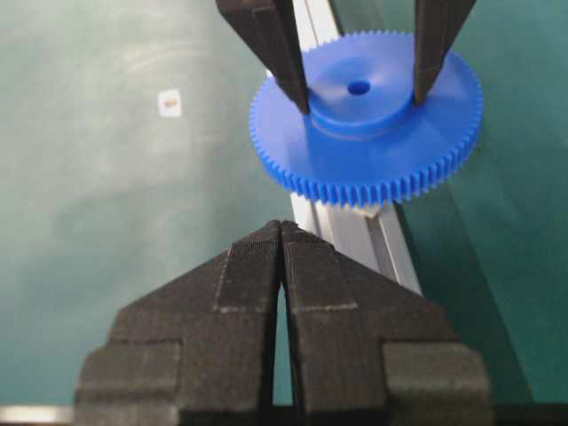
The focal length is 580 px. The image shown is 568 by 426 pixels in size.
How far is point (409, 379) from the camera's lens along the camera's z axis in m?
0.078

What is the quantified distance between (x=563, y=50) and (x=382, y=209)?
8.31 inches

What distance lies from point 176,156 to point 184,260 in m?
0.090

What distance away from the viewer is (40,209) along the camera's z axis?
1.341ft

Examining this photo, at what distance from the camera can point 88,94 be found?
0.472 m

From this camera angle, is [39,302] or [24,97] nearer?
[39,302]

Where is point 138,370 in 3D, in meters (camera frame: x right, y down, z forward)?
(-0.019, 0.020, 0.078)

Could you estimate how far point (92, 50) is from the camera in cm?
50.6

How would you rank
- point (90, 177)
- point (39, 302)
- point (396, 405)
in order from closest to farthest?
1. point (396, 405)
2. point (39, 302)
3. point (90, 177)

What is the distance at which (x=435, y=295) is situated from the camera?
0.333 m

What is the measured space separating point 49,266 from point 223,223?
118 millimetres

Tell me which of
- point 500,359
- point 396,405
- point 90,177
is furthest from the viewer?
point 90,177

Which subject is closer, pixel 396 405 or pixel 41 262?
pixel 396 405

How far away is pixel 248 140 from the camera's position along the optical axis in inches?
16.50

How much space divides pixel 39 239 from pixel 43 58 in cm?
20.0

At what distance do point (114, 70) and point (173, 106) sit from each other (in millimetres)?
77

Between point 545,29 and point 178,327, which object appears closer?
point 178,327

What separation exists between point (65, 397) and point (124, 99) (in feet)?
0.787

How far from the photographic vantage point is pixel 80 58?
502 millimetres

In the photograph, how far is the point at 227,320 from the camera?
0.092 metres

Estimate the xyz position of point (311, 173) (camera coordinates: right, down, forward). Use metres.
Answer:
(0.013, -0.020, 0.238)

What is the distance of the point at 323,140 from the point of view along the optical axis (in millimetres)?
250

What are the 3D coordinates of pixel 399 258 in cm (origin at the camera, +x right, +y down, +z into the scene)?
(6.9, 2.1, 33.2)
